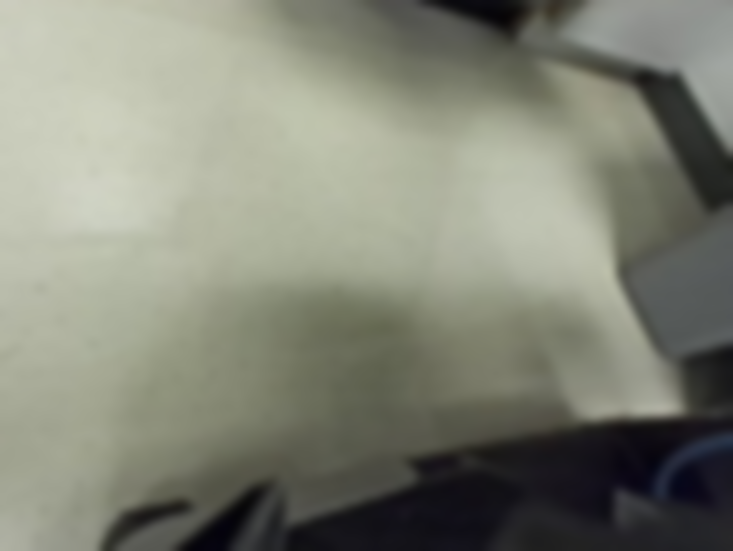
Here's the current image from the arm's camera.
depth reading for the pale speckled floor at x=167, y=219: 25.2in.
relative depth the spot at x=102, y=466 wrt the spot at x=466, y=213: -16.1in.
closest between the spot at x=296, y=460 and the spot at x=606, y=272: The spot at x=296, y=460.
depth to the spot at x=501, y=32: 49.7in.
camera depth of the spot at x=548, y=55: 52.6in.
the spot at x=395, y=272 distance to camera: 30.5in.
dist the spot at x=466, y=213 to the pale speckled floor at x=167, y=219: 19.3in.
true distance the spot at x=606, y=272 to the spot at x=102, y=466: 36.2in.
